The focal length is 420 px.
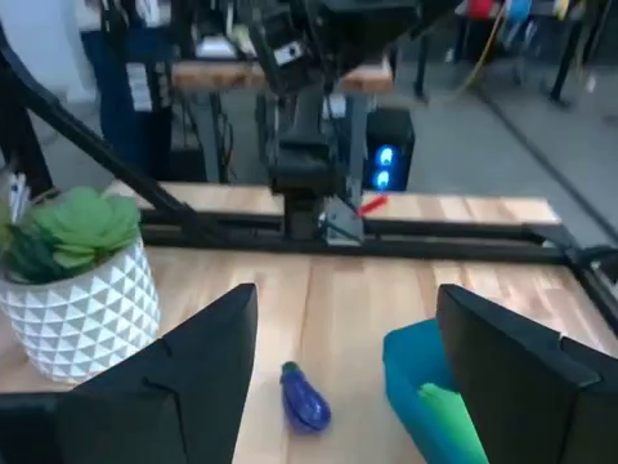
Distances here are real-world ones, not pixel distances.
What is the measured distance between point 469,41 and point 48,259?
16.354 ft

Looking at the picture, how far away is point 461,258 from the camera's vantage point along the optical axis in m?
0.570

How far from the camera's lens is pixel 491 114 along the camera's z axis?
12.484 ft

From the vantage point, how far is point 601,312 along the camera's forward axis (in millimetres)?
485

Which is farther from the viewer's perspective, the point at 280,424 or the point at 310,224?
the point at 310,224

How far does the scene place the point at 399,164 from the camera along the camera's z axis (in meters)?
2.008

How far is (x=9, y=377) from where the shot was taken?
415 mm

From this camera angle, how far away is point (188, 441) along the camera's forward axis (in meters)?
0.063

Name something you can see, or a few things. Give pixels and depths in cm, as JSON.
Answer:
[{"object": "eggplant", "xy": [304, 396], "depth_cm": 36.5}]

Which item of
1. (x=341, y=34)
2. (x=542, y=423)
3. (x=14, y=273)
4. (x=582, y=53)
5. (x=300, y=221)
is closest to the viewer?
(x=542, y=423)

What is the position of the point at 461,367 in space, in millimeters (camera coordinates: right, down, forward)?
(34, 30, 93)

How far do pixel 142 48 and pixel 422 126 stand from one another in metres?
2.521

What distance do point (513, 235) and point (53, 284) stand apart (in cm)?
56.5

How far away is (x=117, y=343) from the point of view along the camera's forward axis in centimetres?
39.8

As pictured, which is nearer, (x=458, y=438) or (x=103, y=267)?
(x=458, y=438)

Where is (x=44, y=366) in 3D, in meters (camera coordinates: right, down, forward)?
(-0.246, 0.125, 0.394)

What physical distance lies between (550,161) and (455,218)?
2771mm

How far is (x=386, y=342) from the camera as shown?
36.9 cm
